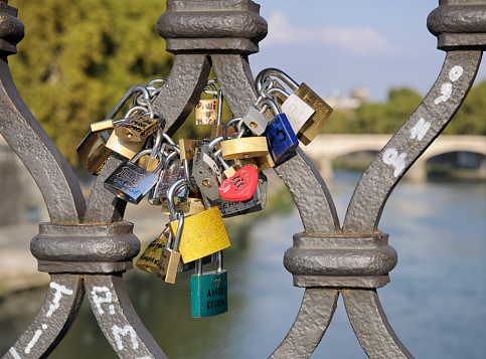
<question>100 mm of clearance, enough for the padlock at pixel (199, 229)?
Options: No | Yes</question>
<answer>Yes</answer>
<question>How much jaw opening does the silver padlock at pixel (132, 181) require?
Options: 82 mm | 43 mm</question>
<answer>43 mm</answer>
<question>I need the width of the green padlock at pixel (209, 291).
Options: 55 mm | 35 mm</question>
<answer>35 mm</answer>
